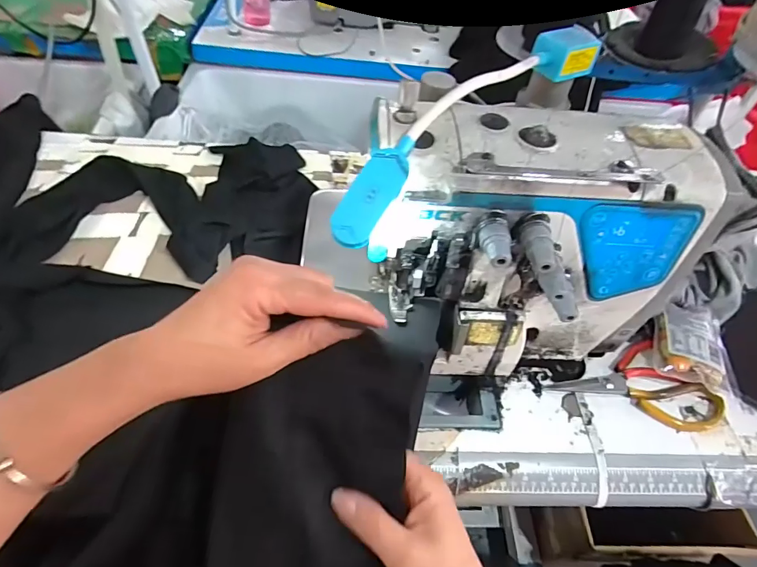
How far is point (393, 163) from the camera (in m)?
0.325
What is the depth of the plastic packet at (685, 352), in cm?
48.1
